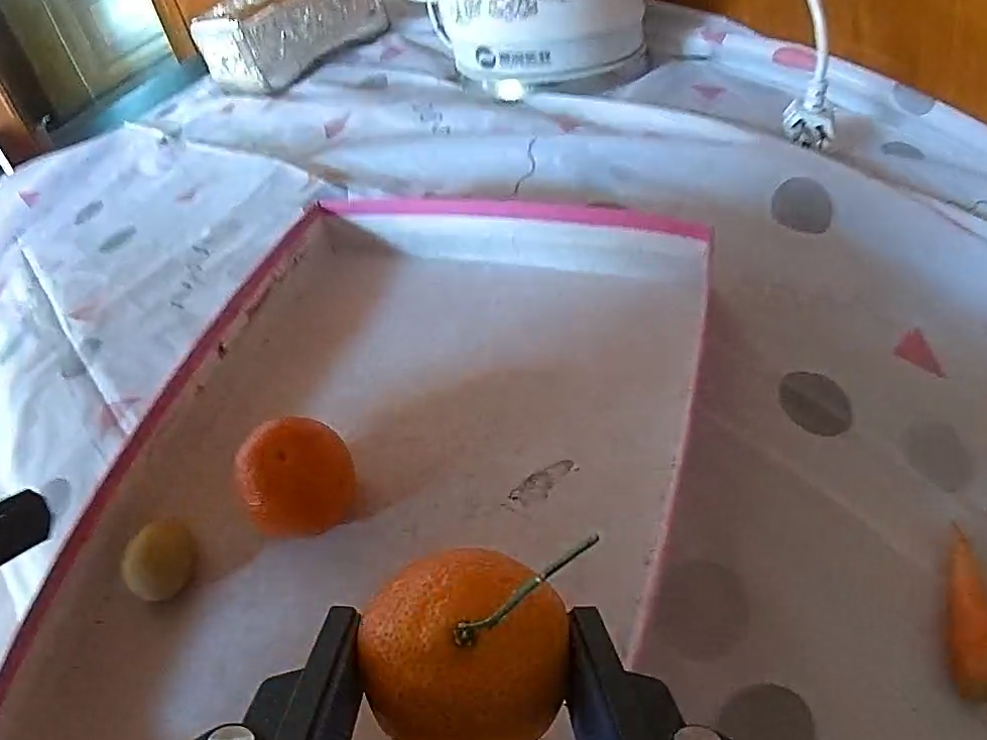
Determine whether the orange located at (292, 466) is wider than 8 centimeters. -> no
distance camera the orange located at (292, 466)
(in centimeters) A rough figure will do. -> approximately 18 centimeters
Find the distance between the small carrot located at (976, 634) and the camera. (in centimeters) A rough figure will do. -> approximately 13 centimeters
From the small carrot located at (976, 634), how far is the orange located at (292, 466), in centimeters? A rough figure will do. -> approximately 22 centimeters
